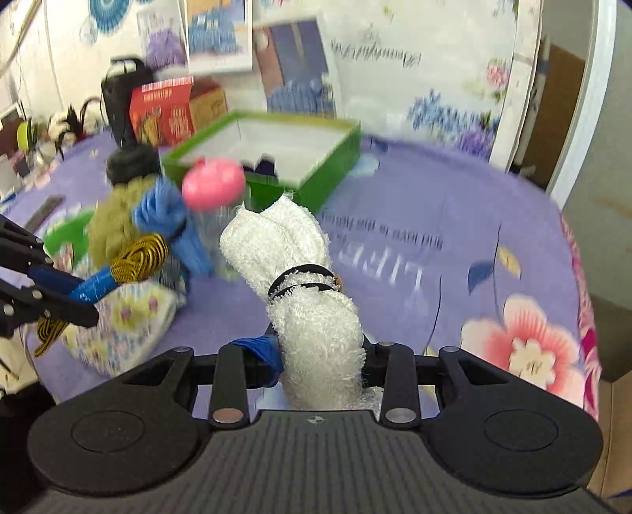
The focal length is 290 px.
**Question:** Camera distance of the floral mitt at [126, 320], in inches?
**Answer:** 10.2 inches.

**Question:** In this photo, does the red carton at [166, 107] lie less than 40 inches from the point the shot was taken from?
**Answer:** Yes.

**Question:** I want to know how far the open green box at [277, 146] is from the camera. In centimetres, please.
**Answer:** 55.3 centimetres.

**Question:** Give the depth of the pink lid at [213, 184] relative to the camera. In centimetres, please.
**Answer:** 25.2 centimetres.

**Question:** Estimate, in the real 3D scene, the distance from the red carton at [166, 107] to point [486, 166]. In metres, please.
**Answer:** 0.662 metres.

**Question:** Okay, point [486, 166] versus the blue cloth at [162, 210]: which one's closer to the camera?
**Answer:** The blue cloth at [162, 210].

